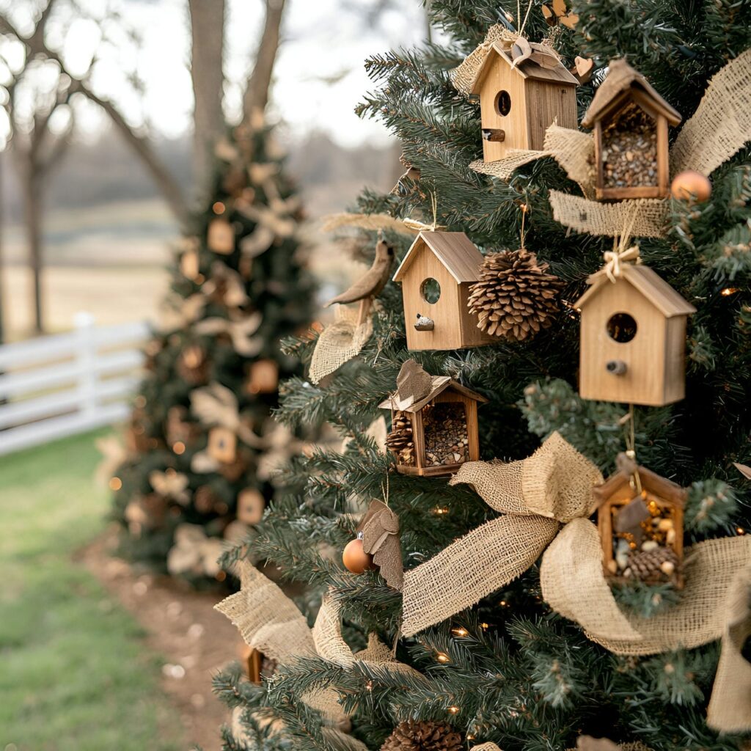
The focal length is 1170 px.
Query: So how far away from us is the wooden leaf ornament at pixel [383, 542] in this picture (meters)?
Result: In this image, the depth of the wooden leaf ornament at pixel [383, 542] is roughly 1.018 m.
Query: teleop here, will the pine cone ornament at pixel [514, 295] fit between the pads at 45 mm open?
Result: No
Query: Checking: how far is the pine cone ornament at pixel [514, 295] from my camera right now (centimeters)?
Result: From where the picture was taken, the pine cone ornament at pixel [514, 295] is about 93.7 cm away.
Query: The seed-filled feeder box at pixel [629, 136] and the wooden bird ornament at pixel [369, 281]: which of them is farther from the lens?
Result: In this photo, of the seed-filled feeder box at pixel [629, 136] and the wooden bird ornament at pixel [369, 281], the more distant one is the wooden bird ornament.
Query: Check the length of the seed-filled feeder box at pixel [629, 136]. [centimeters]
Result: The longest measurement of the seed-filled feeder box at pixel [629, 136] is around 10.9 cm.
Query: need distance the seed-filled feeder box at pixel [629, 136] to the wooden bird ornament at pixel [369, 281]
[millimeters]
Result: The 3D distance between the seed-filled feeder box at pixel [629, 136] and the wooden bird ornament at pixel [369, 281] comes to 298 mm.
